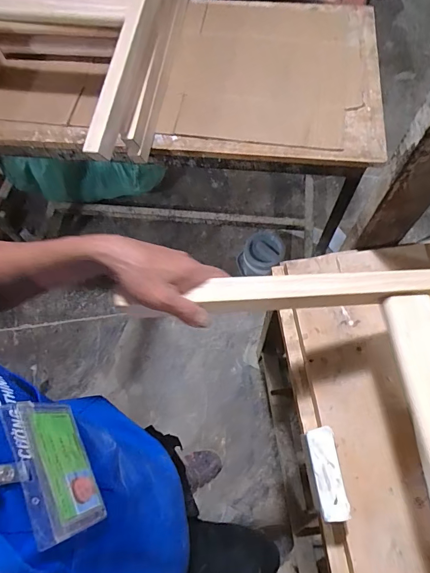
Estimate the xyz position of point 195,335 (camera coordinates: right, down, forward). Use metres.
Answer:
(-0.085, 0.213, 1.599)

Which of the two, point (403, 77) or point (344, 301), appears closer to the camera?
point (344, 301)

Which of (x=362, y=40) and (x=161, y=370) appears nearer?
(x=362, y=40)

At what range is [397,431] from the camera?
23.05 inches

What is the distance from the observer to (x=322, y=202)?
1969 millimetres

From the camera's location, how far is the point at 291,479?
1177 millimetres

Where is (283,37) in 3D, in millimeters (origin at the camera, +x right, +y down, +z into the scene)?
(189, -683, 1034)

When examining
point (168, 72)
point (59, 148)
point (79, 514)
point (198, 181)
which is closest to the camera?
point (79, 514)

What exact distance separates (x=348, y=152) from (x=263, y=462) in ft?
3.597

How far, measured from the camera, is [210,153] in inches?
36.97

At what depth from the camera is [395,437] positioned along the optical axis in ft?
1.913

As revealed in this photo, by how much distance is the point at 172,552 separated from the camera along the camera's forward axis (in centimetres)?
42.6

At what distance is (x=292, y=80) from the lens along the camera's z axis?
39.46 inches

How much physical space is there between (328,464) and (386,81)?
2.469 m

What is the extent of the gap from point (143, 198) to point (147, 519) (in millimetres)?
1656

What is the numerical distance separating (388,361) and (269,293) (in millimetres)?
295

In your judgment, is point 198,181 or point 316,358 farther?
point 198,181

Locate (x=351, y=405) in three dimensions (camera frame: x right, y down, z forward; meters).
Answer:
(0.225, 0.197, 0.605)

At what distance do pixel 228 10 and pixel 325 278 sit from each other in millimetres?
1050

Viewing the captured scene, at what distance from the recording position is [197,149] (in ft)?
3.077

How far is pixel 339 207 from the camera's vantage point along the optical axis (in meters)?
1.081

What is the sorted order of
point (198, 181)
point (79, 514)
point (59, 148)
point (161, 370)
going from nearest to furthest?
point (79, 514) < point (59, 148) < point (161, 370) < point (198, 181)

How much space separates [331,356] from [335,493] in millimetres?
212
